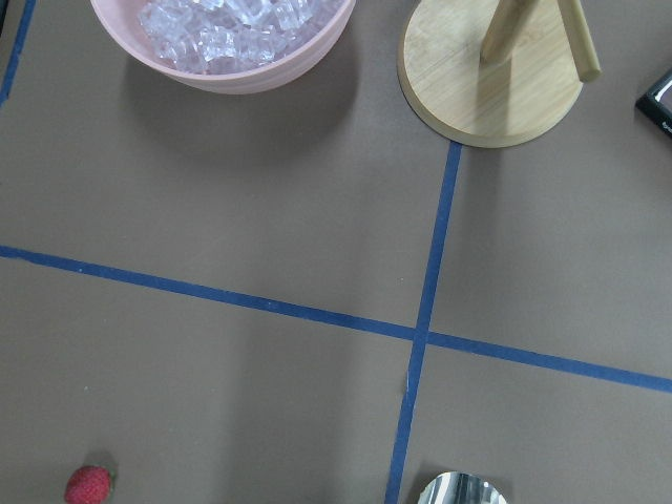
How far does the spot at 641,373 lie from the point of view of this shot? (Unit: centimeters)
36.7
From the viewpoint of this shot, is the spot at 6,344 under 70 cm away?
Yes
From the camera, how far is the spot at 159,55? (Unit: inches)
14.4
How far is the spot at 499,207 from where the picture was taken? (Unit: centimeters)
38.9
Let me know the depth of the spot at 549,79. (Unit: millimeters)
384
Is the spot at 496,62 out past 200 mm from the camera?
Yes
